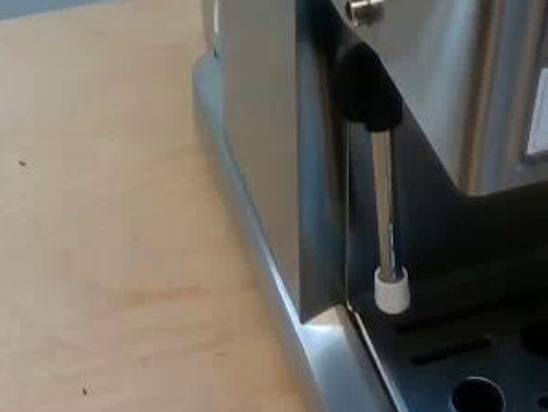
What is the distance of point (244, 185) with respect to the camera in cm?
49.6

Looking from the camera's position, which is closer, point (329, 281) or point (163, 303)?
point (329, 281)

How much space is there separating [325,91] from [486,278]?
4.95 inches

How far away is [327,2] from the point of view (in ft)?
1.145

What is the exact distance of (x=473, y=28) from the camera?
225 mm

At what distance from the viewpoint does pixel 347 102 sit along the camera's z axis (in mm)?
355

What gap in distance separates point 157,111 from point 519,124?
0.387 meters

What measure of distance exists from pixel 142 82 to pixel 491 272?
0.827 feet

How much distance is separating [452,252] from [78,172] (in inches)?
8.62

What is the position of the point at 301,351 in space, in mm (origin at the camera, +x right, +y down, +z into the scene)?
(11, 57, 440)

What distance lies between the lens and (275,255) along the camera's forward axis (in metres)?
0.460

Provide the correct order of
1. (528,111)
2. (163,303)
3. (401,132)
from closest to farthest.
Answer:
(528,111), (401,132), (163,303)

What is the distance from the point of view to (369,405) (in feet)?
1.365

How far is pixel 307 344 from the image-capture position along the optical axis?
1.441 ft

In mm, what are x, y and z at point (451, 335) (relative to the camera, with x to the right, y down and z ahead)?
(68, 50, 433)

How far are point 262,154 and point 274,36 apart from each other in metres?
0.072

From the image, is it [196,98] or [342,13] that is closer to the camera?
[342,13]

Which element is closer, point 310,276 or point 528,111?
point 528,111

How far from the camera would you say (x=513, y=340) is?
431 mm

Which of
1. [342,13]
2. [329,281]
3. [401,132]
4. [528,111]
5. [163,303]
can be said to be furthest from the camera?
[163,303]

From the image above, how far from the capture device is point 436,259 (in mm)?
441

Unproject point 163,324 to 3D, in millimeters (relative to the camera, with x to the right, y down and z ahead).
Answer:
(-50, 53, 509)

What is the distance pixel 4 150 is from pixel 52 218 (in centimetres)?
5.8
